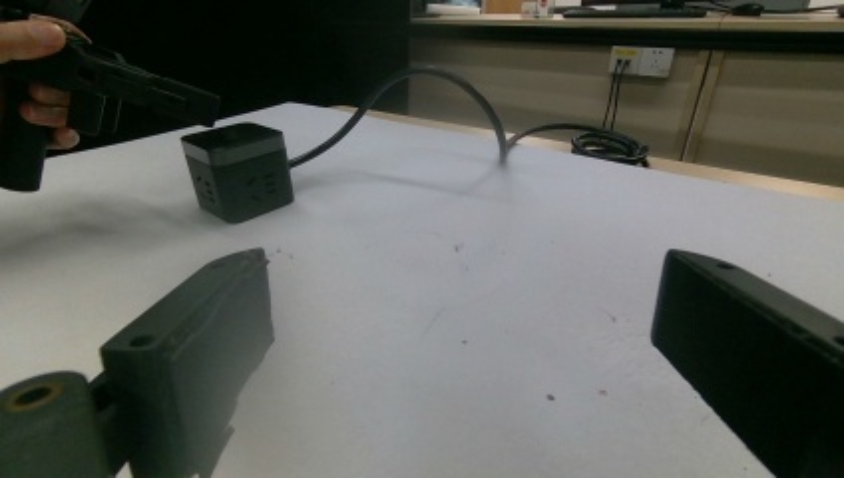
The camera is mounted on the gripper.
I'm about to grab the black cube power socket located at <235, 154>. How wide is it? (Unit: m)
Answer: It's about 0.070 metres across.
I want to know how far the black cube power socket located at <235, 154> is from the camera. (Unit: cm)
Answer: I'd say 29.9 centimetres.
